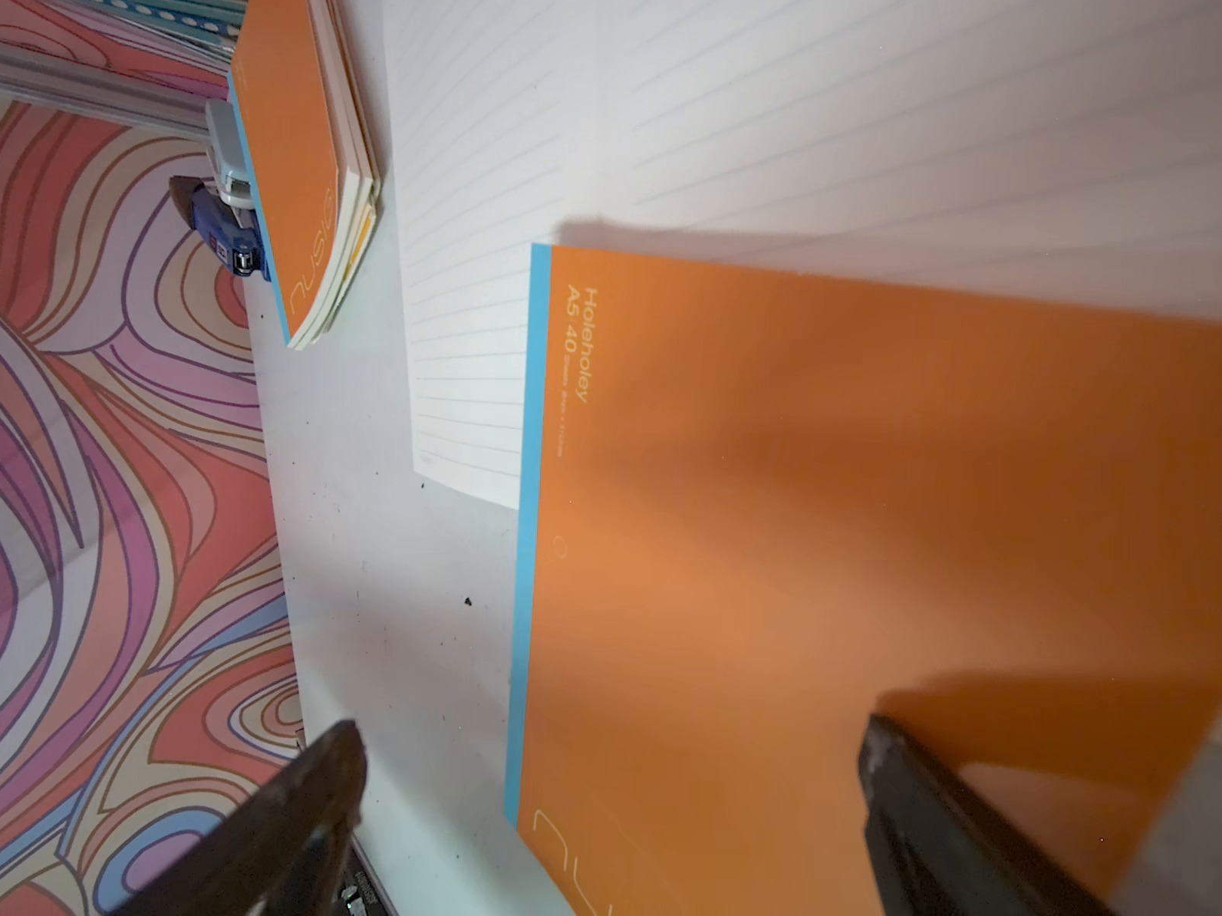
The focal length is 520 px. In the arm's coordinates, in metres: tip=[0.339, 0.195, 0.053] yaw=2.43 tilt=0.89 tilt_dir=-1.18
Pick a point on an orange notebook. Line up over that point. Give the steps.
Orange notebook: at (982, 518)
Going straight down, the gripper lands at: (745, 674)
Error right in the picture ≈ 0.044 m
Error up in the picture ≈ 0.042 m
Picture right, in the arm's axes = (cos(yaw), sin(yaw)) = (cos(2.43), sin(2.43)) = (-0.757, 0.653)
Picture up, in the arm's axes = (-sin(yaw), cos(yaw)) = (-0.653, -0.757)
Move = error right * picture right + error up * picture up = 0.044 * (-0.757, 0.653) + 0.042 * (-0.653, -0.757) = (-0.061, -0.003) m
Goal = tip + move = (0.339, 0.195) + (-0.061, -0.003) = (0.278, 0.192) m
Length of the move = sqrt((-0.061)^2 + (-0.003)^2) = 0.061 m
Lined up already (within 0.02 m)? 0.061 >= 0.02, so no
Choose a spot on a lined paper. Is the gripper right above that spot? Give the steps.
Lined paper: at (1120, 150)
Going straight down, the gripper lands at: (745, 674)
Error right in the picture ≈ 0.056 m
Error up in the picture ≈ 0.091 m
Picture right, in the arm's axes = (cos(yaw), sin(yaw)) = (cos(2.43), sin(2.43)) = (-0.757, 0.653)
Picture up, in the arm's axes = (-sin(yaw), cos(yaw)) = (-0.653, -0.757)
Move = error right * picture right + error up * picture up = 0.056 * (-0.757, 0.653) + 0.091 * (-0.653, -0.757) = (-0.102, -0.032) m
Goal = tip + move = (0.339, 0.195) + (-0.102, -0.032) = (0.237, 0.163) m
Length of the move = sqrt((-0.102)^2 + (-0.032)^2) = 0.107 m
Lined up (within 0.02 m)? 0.107 >= 0.02, so no
